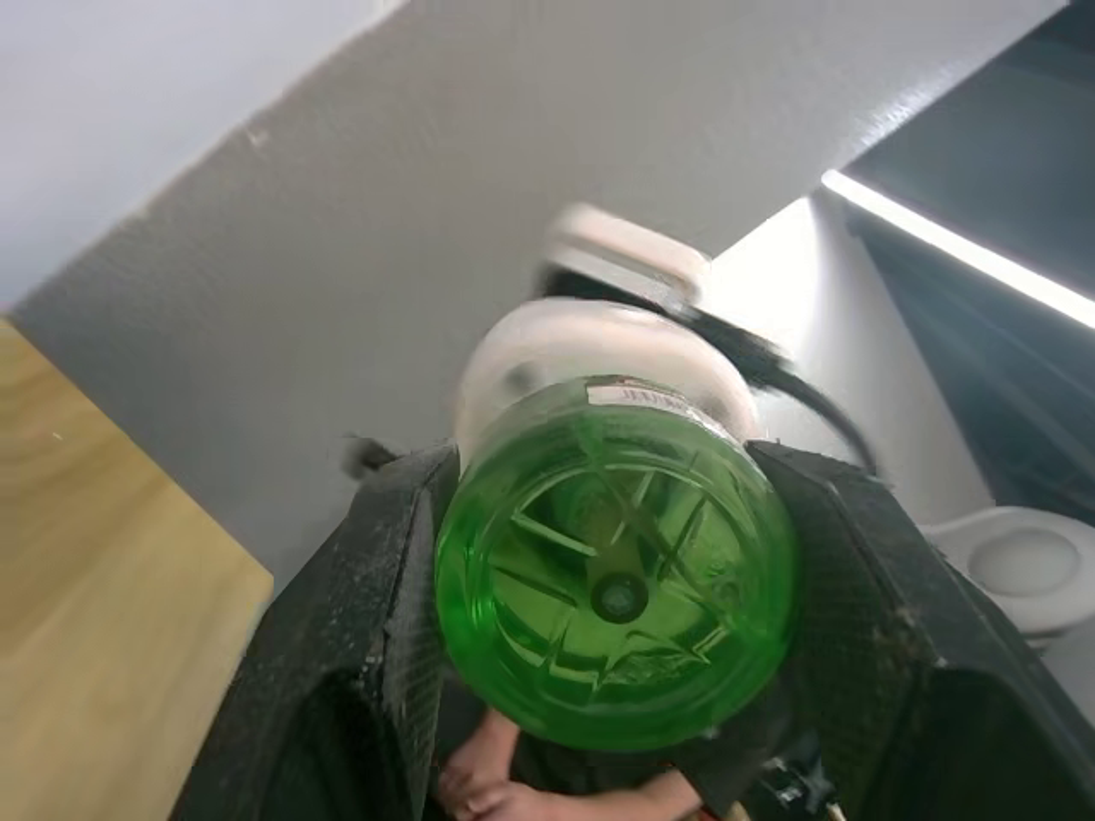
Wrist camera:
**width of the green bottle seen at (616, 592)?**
4 cm wide.

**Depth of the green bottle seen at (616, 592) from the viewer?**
About 8 cm.

